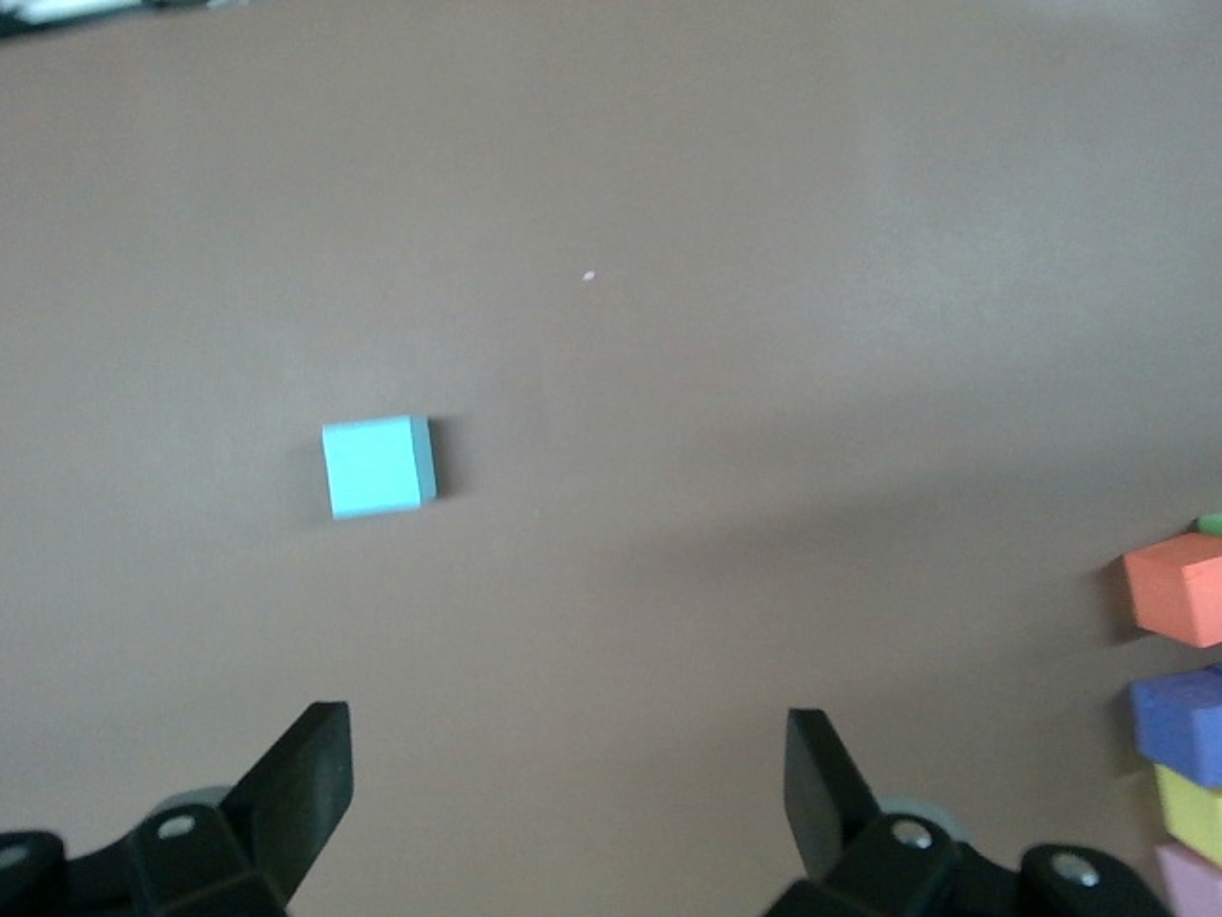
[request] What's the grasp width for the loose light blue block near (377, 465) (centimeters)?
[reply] Approximately 7.1 centimeters.
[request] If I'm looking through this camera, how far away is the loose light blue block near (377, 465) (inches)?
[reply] About 19.3 inches.
